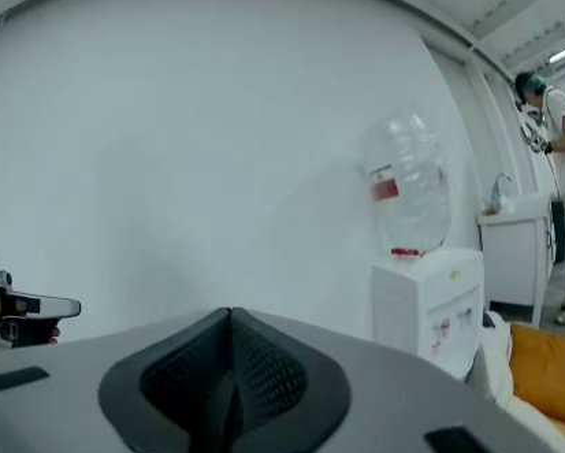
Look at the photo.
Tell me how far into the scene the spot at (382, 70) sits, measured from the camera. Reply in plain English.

The spot at (382, 70) sits about 41.2 inches away.

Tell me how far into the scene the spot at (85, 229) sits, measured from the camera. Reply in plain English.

The spot at (85, 229) sits about 20.5 inches away.

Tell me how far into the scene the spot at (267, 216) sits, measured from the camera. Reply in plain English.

The spot at (267, 216) sits about 29.8 inches away.

